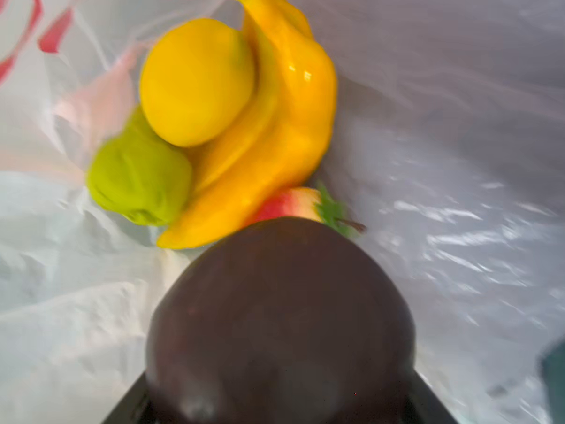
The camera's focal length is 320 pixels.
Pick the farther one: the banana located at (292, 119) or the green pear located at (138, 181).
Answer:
That would be the green pear.
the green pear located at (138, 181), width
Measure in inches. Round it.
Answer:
Around 3 in across.
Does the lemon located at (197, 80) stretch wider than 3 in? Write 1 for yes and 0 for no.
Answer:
0
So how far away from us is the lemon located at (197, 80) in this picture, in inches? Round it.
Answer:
Its depth is about 7 in.
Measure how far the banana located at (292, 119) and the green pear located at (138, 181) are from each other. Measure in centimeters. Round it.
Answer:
I get 11 cm.
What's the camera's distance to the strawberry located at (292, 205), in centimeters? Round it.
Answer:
The strawberry located at (292, 205) sits about 19 cm away.
